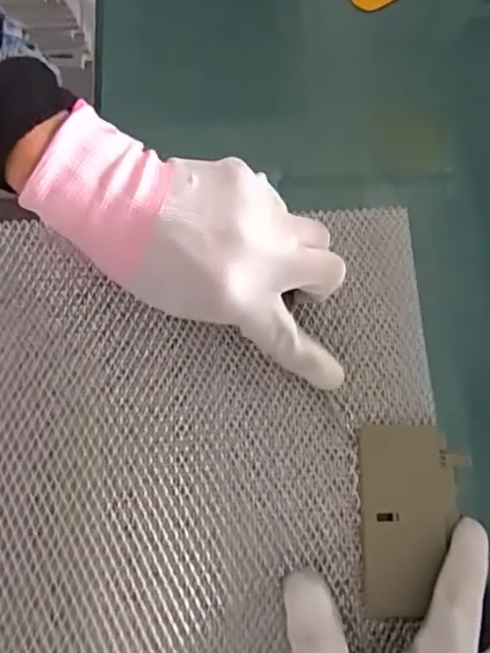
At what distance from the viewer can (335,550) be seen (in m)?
0.303

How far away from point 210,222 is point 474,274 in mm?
499

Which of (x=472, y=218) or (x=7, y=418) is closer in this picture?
(x=7, y=418)

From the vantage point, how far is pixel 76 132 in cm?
27.3

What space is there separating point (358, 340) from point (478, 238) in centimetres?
41.1

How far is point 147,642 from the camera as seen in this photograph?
0.294 metres

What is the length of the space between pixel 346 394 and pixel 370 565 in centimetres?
8.1

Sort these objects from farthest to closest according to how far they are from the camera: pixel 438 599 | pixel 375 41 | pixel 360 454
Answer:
pixel 375 41 → pixel 360 454 → pixel 438 599

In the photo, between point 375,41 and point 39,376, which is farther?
point 375,41

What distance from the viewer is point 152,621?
295mm

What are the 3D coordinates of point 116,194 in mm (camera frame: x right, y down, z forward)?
(-60, -62, 273)

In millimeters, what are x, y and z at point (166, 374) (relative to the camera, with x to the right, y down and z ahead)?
(-41, 24, 318)

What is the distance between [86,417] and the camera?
0.315 m

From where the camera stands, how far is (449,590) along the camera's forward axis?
0.273 meters

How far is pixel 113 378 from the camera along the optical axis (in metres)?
0.319

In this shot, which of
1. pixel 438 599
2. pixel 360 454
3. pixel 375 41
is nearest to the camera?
pixel 438 599

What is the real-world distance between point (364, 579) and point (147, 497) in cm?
11.1

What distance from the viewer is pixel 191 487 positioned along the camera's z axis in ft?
1.008

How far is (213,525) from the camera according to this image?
304 millimetres

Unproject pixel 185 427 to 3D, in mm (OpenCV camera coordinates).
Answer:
(-30, 50, 313)

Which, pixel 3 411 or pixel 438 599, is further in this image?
pixel 3 411

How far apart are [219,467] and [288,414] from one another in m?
0.043

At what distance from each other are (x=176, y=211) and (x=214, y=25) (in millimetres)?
347
